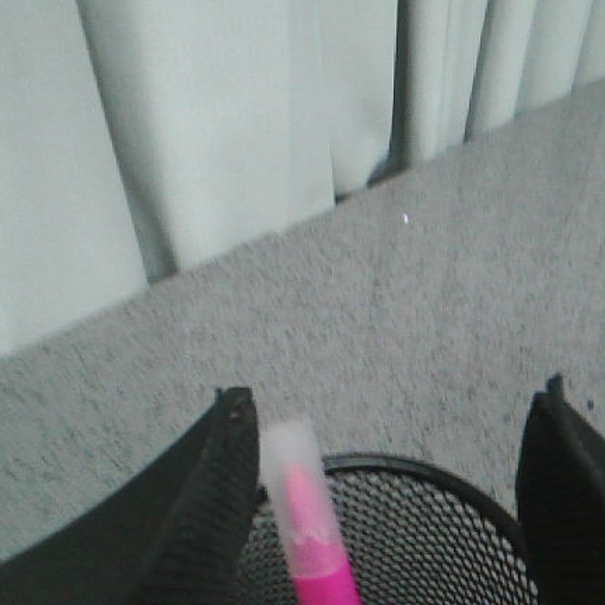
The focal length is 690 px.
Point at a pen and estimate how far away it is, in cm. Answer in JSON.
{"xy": [306, 513], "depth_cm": 16.9}
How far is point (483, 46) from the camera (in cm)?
60.6
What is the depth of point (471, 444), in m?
0.319
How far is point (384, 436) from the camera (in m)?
0.317
